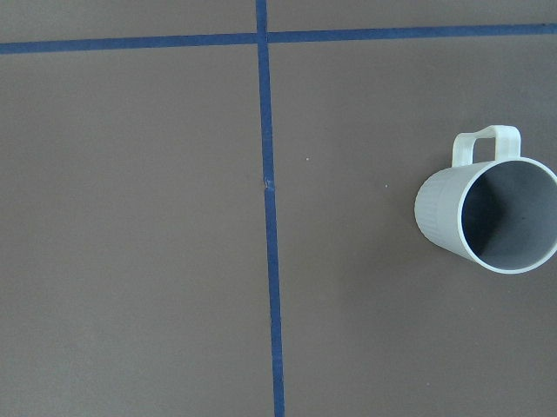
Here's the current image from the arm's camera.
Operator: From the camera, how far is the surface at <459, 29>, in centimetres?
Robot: I'd estimate 37.4 centimetres.
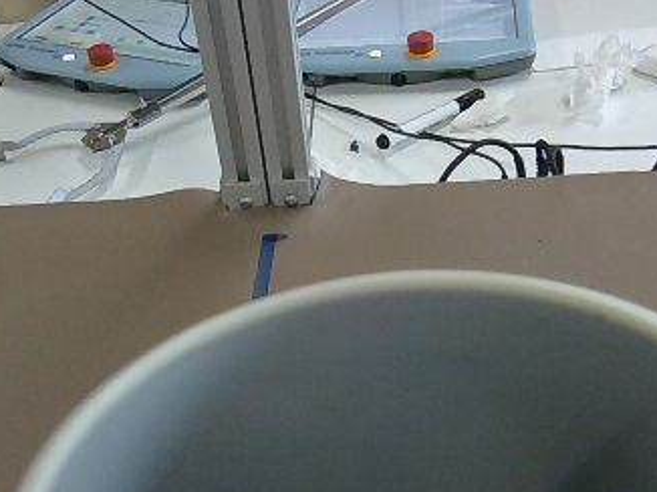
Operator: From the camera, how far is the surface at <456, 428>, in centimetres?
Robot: I'd estimate 15.8 centimetres.
